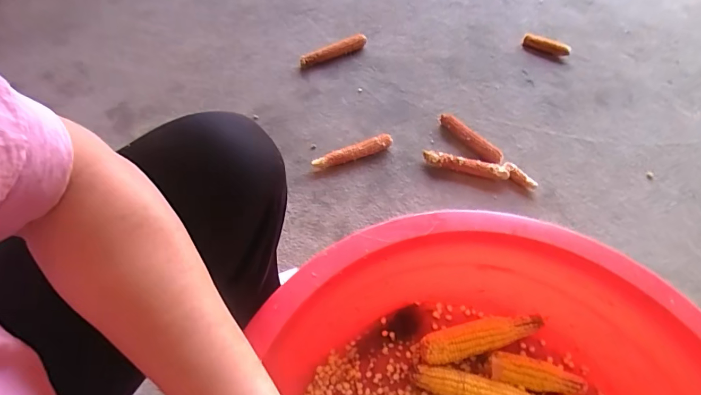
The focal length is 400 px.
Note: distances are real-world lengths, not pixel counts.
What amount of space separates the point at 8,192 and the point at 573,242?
62.2cm

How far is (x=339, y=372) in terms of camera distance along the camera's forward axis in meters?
0.634

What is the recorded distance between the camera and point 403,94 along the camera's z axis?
0.978 metres

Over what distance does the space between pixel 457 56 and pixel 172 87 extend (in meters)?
0.697

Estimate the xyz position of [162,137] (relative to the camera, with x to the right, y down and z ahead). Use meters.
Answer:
(-0.150, -0.048, 0.321)

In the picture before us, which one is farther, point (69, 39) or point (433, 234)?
point (69, 39)

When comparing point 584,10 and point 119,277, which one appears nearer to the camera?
point 119,277

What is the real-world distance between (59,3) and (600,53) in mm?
1439

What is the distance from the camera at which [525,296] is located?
0.660m

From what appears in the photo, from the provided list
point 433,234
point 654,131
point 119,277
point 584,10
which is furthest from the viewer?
point 584,10

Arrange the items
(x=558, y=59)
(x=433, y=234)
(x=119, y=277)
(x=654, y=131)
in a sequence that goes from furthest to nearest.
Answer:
(x=558, y=59), (x=654, y=131), (x=433, y=234), (x=119, y=277)

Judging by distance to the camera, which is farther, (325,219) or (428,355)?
(325,219)

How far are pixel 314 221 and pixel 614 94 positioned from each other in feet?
2.676

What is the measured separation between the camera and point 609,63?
3.501 feet

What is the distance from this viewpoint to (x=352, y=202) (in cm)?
80.4

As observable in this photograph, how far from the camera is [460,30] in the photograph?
1103 mm

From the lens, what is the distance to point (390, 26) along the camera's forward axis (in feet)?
3.619

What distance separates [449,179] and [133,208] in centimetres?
69.7

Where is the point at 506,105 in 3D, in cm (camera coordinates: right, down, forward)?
(37.9, -22.2, 97.7)

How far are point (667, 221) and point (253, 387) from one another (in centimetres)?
89.8

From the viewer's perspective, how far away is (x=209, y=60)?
96.9cm

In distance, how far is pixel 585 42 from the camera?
1124 mm

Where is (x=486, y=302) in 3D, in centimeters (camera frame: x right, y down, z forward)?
(23.2, 17.8, 68.8)
